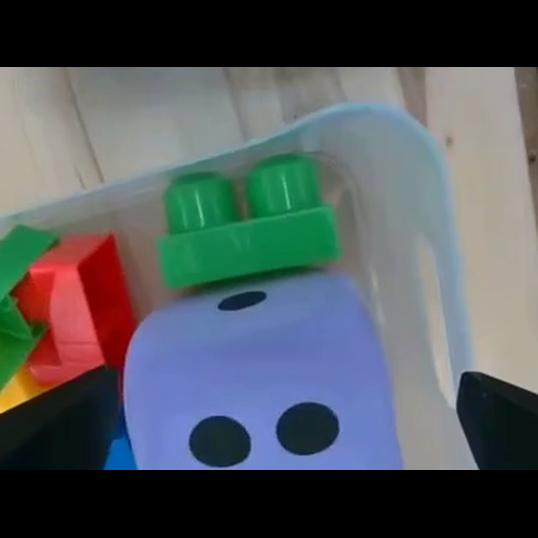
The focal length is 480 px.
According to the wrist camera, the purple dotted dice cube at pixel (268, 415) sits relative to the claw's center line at 14 mm down.
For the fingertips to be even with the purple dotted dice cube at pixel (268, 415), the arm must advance 11 mm.
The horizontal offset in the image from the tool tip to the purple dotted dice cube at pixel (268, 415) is 5 mm left.
